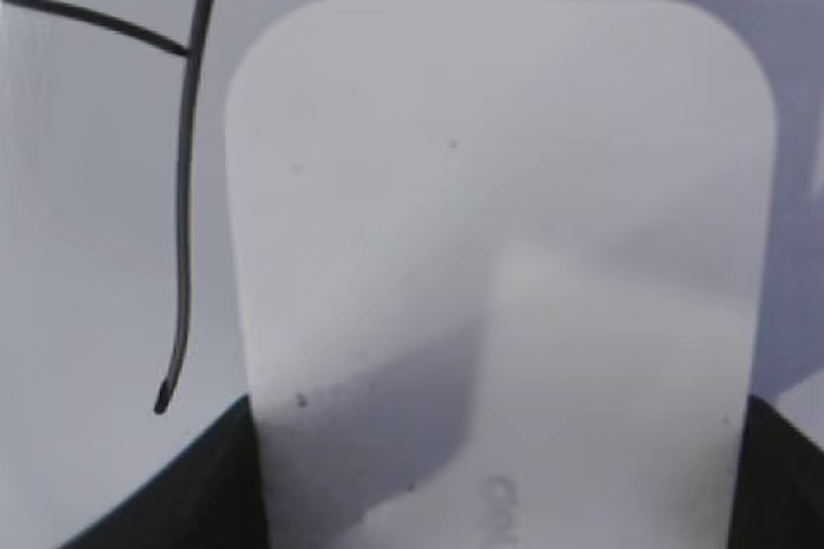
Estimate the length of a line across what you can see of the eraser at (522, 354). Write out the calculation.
Real span: about 6.1 cm
Endpoints: (246, 354), (750, 354)
Span in the image = 750 - 246 = 504 px
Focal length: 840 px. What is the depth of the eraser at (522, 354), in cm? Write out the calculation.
Depth = focal length * real span / span in the image = 840 * 6.1 / 504 = 10.2 cm
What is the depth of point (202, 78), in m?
0.125
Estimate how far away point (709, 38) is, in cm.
9.3
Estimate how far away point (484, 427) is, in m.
0.104
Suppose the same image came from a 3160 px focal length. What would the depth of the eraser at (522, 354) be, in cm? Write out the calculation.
Depth = focal length * real span / span in the image = 3160 * 6.1 / 504 = 38.2 cm
